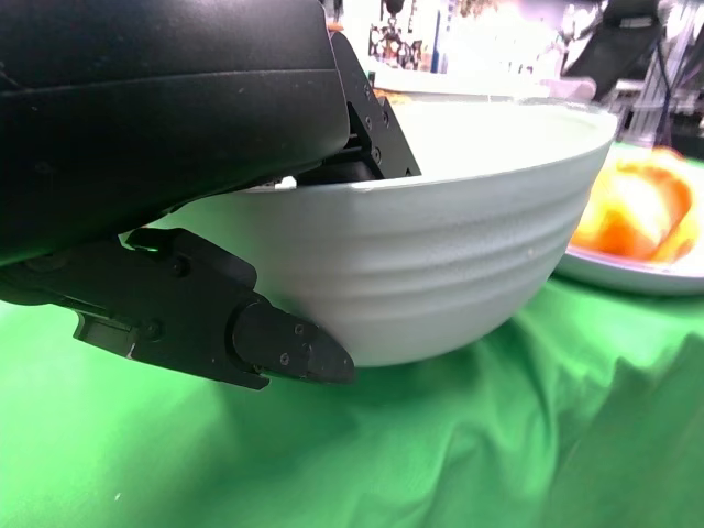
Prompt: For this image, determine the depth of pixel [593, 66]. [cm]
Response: 176.0 cm.

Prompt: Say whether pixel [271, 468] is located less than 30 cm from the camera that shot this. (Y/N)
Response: Y.

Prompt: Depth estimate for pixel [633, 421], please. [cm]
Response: 21.8 cm.

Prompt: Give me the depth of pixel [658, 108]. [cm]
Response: 210.8 cm.

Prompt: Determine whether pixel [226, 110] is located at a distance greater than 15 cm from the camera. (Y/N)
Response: N.

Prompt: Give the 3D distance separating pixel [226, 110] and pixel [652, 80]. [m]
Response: 2.611 m.

